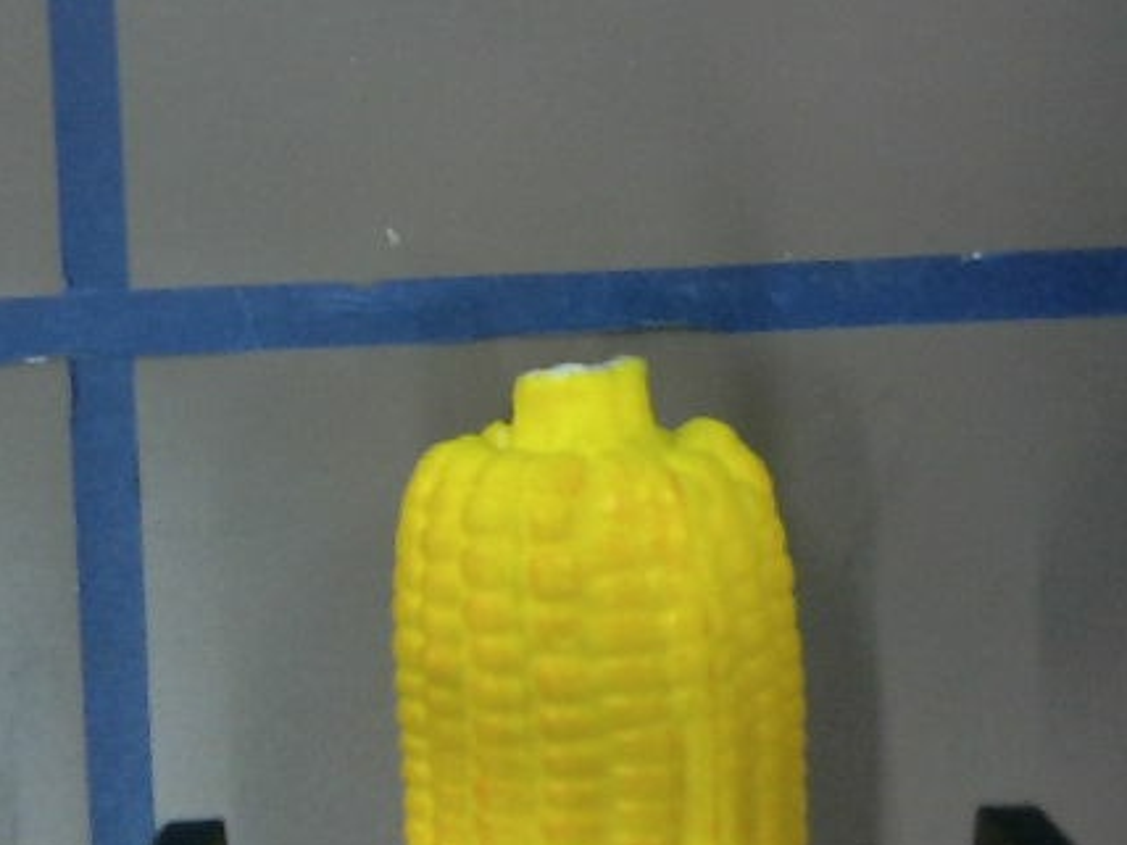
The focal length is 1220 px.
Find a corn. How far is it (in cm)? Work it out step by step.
Pixel: (599, 648)
Opposite edges: (398, 701), (801, 691)
Apparent span = √((801 - 398)² + (701 - 691)²) = 403 px
Physical span ≈ 4.9 cm
Distance from the camera = focal length · physical span / apparent span = 1220 · 4.9 / 403 = 14.8 cm
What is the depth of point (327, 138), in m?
0.178
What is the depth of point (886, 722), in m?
0.179
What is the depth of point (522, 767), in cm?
14.0
